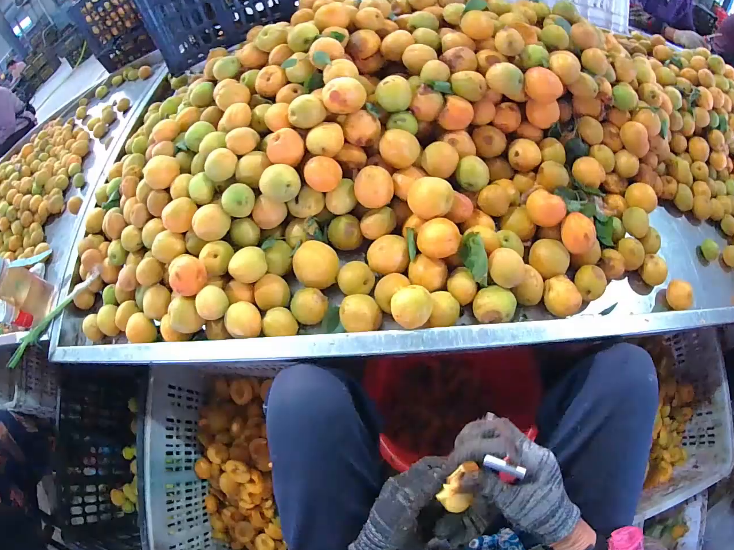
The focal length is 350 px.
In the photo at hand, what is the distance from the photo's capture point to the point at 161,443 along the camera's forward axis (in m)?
0.567

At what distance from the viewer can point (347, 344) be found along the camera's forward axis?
1.235ft

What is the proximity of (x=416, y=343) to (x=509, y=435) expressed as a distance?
13.9cm

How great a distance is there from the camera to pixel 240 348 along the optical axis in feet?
1.331

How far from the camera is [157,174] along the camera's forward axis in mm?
430

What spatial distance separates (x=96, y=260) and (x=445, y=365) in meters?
0.727

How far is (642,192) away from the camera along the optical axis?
40.4 centimetres

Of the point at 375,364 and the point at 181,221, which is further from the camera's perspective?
the point at 375,364

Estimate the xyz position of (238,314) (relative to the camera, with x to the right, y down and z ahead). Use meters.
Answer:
(-0.152, 0.043, 0.396)

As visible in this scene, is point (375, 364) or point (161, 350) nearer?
point (161, 350)

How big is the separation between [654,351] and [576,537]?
0.631 meters

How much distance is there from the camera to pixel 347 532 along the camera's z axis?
29.3cm

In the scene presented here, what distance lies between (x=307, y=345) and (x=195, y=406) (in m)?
0.521

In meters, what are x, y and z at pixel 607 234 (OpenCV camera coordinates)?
(0.332, -0.069, 0.410)

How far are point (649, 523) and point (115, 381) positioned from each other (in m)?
1.466

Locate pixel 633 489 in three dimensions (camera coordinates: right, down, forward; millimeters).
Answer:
(303, 235, 258)

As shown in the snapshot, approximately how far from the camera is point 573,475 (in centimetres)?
30.2

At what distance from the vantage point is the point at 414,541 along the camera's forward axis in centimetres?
26.4

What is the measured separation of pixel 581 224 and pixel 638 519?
0.517m

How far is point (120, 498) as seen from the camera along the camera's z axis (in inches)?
26.18
